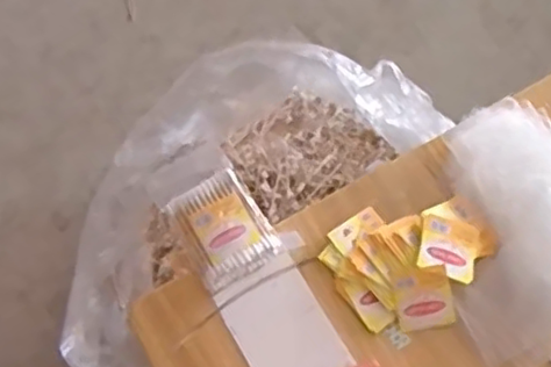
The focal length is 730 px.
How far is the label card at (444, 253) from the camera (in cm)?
49.6
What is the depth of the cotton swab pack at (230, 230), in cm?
51.6
